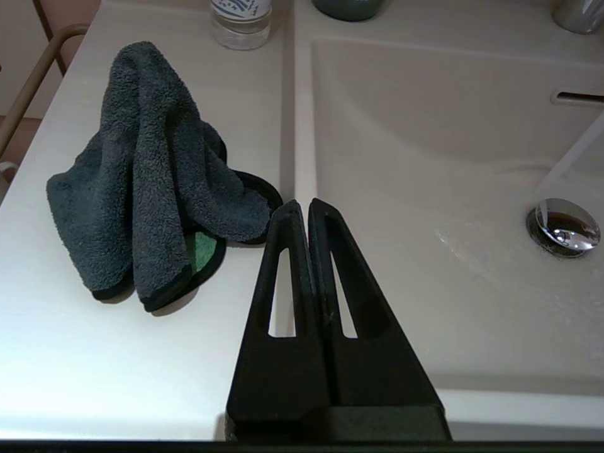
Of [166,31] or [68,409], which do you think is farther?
[166,31]

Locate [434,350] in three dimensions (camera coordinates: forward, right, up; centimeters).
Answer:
(30.8, 9.7, -9.1)

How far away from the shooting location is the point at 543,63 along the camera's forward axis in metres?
0.416

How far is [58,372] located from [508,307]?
0.339m

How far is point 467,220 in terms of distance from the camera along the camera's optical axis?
40.1 cm

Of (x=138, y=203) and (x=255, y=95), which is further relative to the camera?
(x=255, y=95)

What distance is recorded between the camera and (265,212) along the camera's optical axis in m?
0.300

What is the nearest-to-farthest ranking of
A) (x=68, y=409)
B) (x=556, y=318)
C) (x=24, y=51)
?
(x=68, y=409), (x=556, y=318), (x=24, y=51)

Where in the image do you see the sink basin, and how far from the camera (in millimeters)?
(431, 188), 422 millimeters

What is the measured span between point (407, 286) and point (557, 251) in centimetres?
15.7

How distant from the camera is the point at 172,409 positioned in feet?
0.747

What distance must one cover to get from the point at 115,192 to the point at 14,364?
0.397 feet

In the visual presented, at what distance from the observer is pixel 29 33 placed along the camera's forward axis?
1.708ft

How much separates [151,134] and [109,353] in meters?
0.136

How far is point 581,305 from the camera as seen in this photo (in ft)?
1.211

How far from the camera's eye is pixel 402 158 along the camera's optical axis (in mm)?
441

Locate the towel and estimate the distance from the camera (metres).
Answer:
(151,183), 0.226 metres

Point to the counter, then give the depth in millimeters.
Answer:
(55, 352), 236 millimeters

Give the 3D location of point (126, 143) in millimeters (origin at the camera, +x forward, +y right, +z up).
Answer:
(220, -98, 46)

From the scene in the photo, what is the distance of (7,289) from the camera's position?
0.836 ft
